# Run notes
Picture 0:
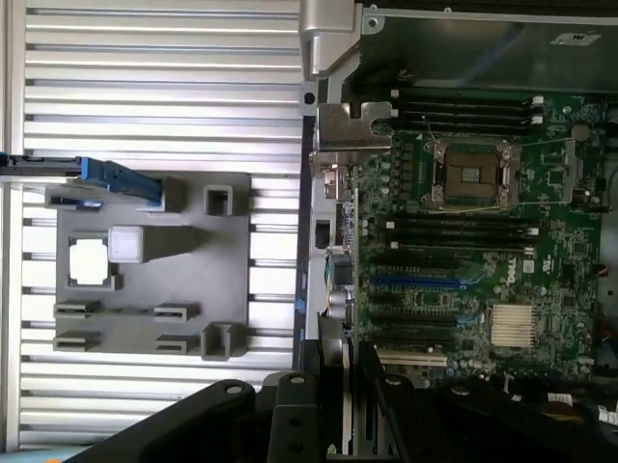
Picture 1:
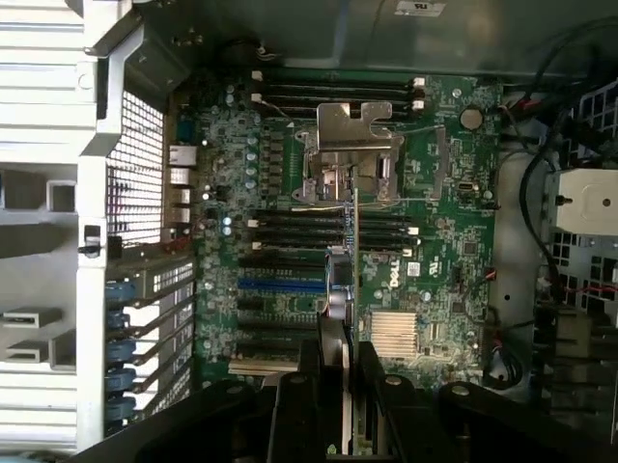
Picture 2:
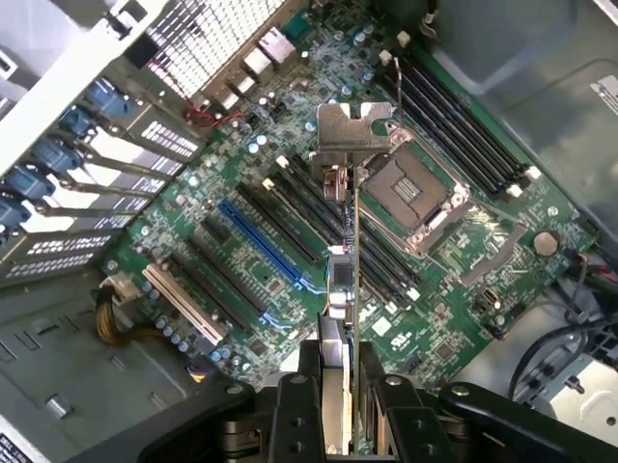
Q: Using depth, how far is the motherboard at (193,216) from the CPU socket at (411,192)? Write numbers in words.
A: eighteen centimetres
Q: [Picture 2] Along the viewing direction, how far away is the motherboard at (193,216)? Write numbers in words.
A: thirty-two centimetres
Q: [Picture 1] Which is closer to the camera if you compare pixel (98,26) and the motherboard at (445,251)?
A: pixel (98,26)
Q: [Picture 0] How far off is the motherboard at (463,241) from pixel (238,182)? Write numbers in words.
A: twenty-five centimetres
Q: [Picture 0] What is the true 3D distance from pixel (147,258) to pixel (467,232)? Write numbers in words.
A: thirty-one centimetres
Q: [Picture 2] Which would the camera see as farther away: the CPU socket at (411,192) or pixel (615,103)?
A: the CPU socket at (411,192)
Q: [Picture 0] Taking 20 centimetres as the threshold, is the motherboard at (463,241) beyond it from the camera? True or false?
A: true
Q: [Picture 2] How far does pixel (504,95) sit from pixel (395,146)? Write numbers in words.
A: nine centimetres
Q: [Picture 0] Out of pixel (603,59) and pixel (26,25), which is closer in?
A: pixel (603,59)
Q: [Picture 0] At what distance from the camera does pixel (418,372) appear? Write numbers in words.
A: forty centimetres
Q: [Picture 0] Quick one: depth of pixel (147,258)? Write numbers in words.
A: twenty-nine centimetres
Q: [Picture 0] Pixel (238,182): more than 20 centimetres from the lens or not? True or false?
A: true
